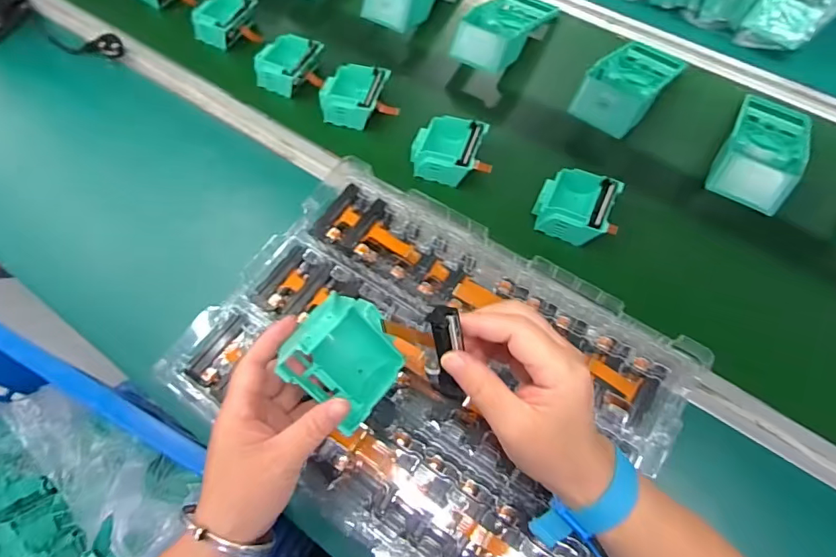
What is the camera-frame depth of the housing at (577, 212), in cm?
54.2
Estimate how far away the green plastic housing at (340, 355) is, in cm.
34.8
